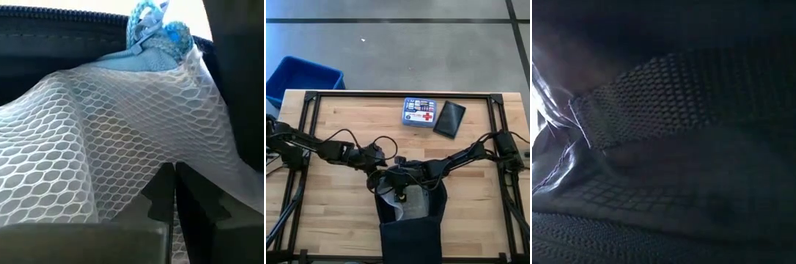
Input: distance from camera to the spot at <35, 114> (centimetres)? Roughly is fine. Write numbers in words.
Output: Ten centimetres.
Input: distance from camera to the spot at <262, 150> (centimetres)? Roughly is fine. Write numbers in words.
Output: Six centimetres.
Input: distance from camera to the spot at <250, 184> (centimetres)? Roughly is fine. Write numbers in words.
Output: Ten centimetres.
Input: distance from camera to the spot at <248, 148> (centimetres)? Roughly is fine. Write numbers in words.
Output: Seven centimetres.
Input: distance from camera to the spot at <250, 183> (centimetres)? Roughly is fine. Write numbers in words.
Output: Ten centimetres.
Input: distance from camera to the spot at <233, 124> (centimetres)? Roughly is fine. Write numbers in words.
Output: Seven centimetres.
